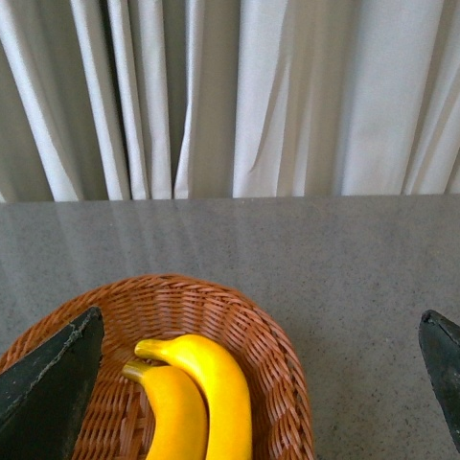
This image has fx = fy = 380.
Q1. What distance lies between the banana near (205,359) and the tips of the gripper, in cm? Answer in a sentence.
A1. The separation between the fingertips and the banana near (205,359) measures 23.3 cm.

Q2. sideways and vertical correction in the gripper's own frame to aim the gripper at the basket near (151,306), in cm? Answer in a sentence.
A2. It's 8.6 cm to the left and 18.0 cm down in the gripper's frame.

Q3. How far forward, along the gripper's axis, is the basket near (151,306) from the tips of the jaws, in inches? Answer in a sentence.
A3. To be level with the basket near (151,306), the gripper must still advance 8.4 in.

